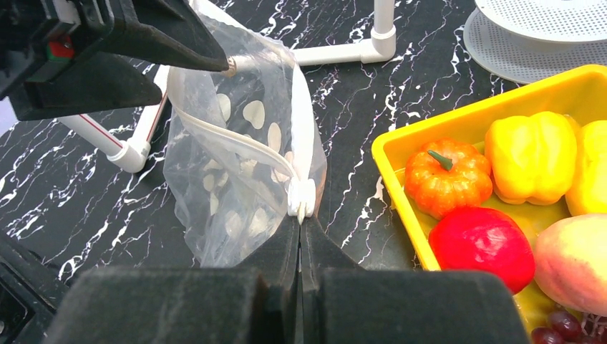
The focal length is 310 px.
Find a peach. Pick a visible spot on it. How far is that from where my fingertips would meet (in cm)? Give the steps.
Where the fingertips would meet: pixel (287, 212), depth ≈ 14.9 cm
Peach: pixel (570, 252), depth ≈ 22.7 cm
Forward = object depth − fingertip depth = 22.7 − 14.9 = 7.8 cm
Right of the fingertips ≈ 20.5 cm
Down from the fingertips ≈ 4.0 cm
Distance = √(forward² + right² + down²) = √(7.8² + 20.5² + 4.0²) = 22.3 cm
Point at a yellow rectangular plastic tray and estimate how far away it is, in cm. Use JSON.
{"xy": [570, 93], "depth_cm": 32.4}
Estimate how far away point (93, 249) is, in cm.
41.7
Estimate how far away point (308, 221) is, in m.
0.122
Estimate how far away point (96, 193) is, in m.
0.464
